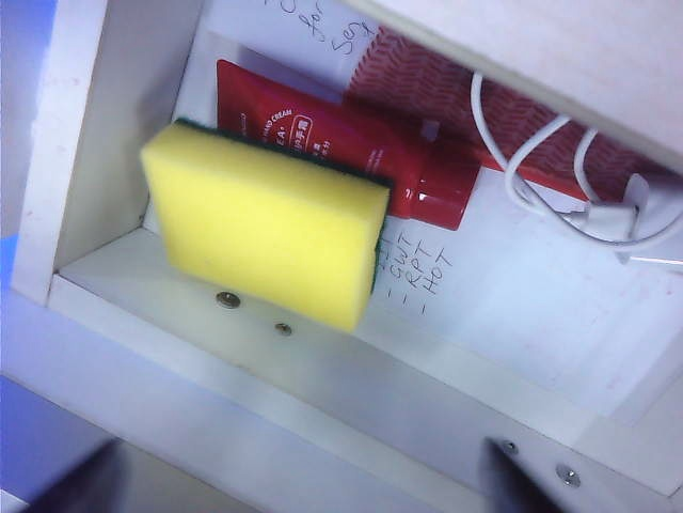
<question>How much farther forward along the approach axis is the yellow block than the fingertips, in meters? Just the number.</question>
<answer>0.107</answer>
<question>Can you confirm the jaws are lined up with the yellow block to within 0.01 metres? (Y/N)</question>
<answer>N</answer>
